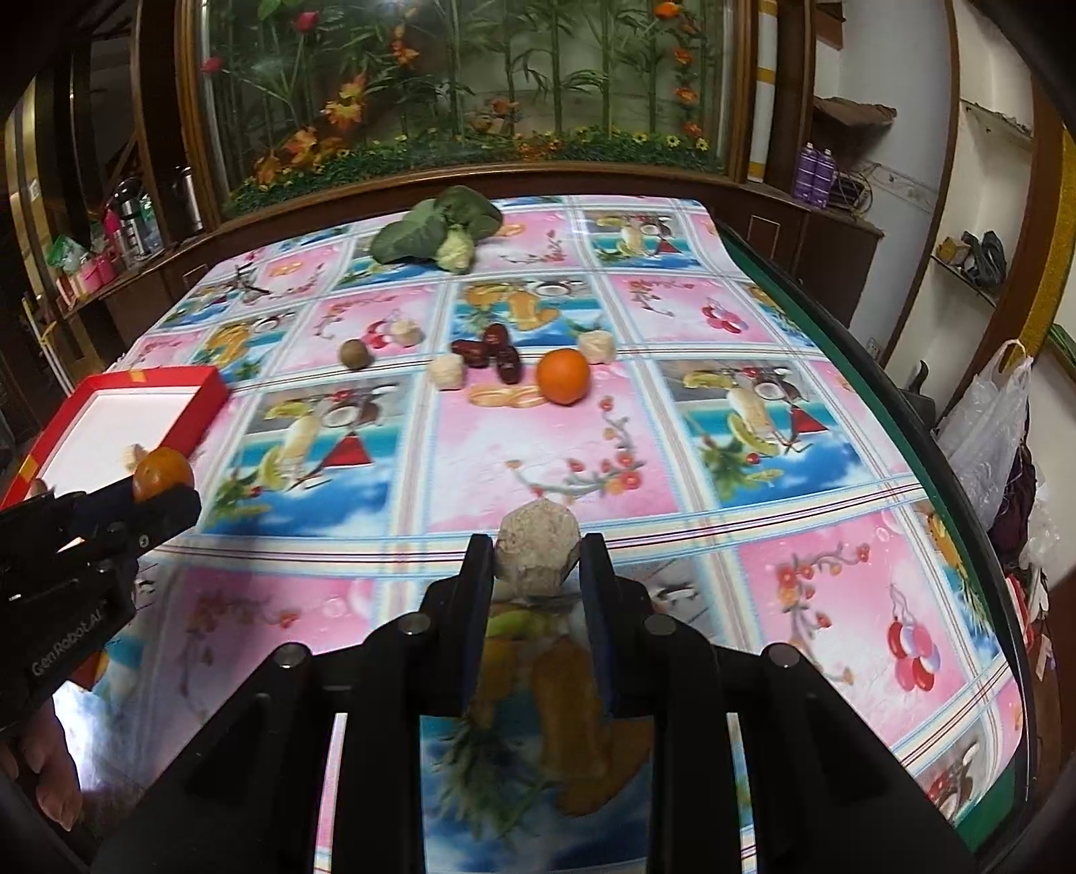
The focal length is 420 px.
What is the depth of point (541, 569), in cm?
11.4
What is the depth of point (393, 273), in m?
0.387
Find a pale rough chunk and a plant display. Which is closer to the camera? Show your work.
Pale rough chunk: pixel (536, 550), depth ≈ 11.5 cm
Plant display: pixel (487, 104), depth ≈ 89.2 cm
Depths: 11.5 < 89.2
Answer: pale rough chunk
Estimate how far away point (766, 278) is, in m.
0.388
